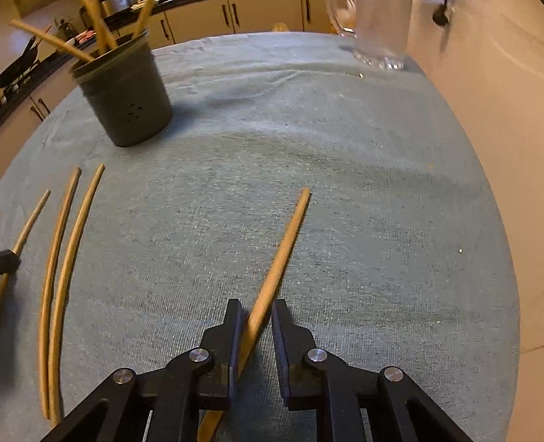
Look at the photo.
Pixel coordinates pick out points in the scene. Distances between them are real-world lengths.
The spot at (x=96, y=187) and the spot at (x=92, y=232) sit about 5 cm from each other.
Looking at the spot at (x=375, y=57) and the spot at (x=371, y=222), the camera sits closer to the spot at (x=371, y=222).
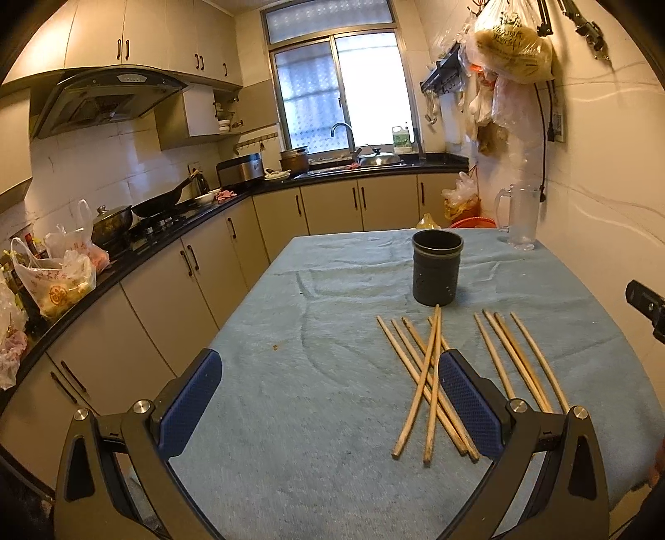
The spot at (x=150, y=249) and the spot at (x=424, y=143) sit about 195 cm from each other.
Looking at the spot at (x=153, y=297) and the spot at (x=417, y=196), the camera sits closer to the spot at (x=153, y=297).
